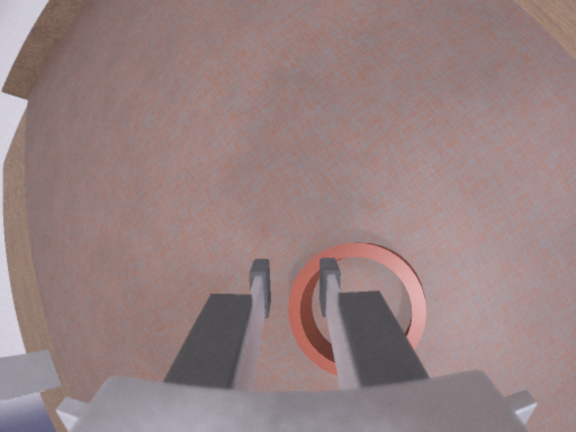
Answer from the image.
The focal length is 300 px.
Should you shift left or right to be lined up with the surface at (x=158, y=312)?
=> left
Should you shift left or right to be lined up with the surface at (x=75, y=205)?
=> left
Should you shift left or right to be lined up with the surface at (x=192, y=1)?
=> left
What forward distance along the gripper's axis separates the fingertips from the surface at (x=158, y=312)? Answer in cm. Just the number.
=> 14.0
